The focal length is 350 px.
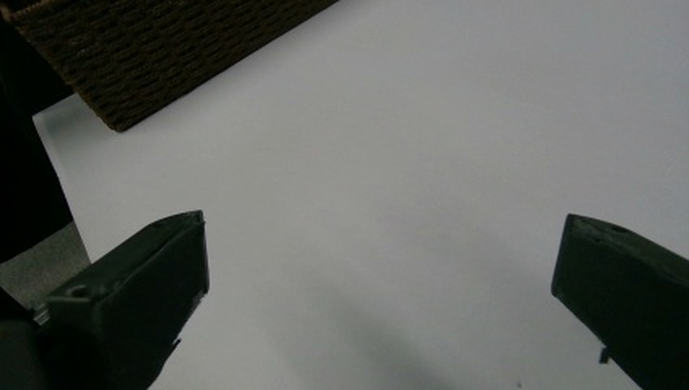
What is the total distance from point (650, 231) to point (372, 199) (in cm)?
13.9

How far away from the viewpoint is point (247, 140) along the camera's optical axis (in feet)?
1.00

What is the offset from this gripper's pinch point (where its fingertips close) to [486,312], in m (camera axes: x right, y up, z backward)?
(0.056, -0.047, -0.047)

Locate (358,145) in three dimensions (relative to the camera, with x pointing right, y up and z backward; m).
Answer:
(0.010, 0.037, -0.261)

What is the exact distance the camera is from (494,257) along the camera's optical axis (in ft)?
0.58

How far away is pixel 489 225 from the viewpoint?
0.19 metres

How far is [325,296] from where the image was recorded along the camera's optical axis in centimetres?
18.7

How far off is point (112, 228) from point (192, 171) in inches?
2.87

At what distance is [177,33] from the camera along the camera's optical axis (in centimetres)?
36.1

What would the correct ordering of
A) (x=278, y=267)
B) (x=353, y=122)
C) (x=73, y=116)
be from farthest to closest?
(x=73, y=116) → (x=353, y=122) → (x=278, y=267)

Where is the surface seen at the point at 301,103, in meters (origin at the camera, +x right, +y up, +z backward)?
(-0.039, 0.084, -0.322)

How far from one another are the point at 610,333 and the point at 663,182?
0.15 metres

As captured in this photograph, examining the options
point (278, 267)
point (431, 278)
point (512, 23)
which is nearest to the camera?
point (431, 278)

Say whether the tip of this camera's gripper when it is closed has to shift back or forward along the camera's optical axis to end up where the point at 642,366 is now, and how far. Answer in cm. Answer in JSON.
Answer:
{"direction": "back", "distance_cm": 4.5}

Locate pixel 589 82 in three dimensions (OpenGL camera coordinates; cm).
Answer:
(16.9, 7.8, -24.2)

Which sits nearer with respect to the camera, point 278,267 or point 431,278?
point 431,278

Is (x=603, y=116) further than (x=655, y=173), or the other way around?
(x=603, y=116)

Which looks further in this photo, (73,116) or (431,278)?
(73,116)

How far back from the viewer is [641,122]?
0.679 ft

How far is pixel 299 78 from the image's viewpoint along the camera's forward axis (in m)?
0.35

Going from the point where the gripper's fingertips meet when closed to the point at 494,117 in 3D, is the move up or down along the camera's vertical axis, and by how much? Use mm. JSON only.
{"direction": "up", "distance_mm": 60}

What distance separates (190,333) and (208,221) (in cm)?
8.1

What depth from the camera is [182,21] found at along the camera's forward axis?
0.36 m

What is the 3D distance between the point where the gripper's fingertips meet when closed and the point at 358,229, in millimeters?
99

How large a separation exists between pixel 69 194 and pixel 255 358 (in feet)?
0.86

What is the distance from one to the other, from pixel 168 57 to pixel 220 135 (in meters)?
0.12

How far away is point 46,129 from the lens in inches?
16.69
